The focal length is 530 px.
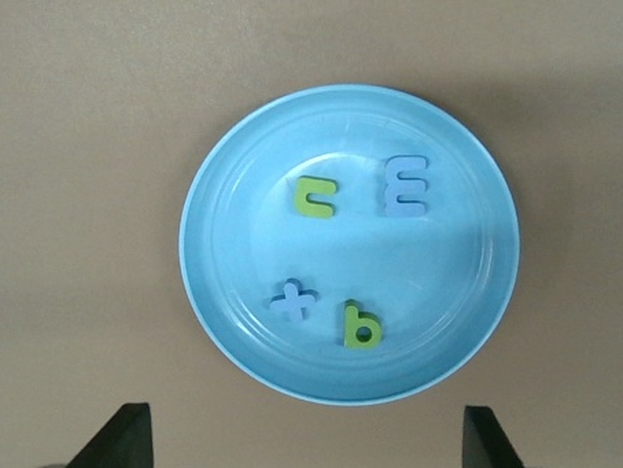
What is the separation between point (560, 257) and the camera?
32.8 centimetres

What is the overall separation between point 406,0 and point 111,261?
24.2cm

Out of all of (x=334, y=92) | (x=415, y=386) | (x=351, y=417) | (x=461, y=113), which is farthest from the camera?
(x=351, y=417)

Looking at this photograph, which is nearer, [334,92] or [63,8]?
[334,92]

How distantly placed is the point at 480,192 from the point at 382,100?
0.262 feet

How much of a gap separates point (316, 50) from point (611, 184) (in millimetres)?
195

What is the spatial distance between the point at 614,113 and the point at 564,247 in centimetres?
8.5

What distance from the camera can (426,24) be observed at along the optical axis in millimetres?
295

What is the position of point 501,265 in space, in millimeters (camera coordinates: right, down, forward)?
(114, 19, 312)

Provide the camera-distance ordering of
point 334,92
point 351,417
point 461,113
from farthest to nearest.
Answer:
point 351,417
point 461,113
point 334,92

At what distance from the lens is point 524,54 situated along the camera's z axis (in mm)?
296

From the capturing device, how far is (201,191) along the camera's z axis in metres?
0.31

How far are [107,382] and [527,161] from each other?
31.7cm

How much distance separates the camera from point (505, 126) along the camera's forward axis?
30.8 centimetres

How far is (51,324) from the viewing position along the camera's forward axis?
369 mm

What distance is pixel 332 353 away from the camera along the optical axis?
352mm

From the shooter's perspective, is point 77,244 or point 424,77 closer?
point 424,77

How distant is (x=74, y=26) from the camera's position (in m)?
0.31

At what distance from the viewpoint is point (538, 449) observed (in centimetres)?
37.1

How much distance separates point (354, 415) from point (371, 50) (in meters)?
0.24

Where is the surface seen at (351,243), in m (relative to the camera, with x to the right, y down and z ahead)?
(0.026, 0.006, 0.332)

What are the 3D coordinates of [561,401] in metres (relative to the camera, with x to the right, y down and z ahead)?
(0.174, 0.116, 0.358)
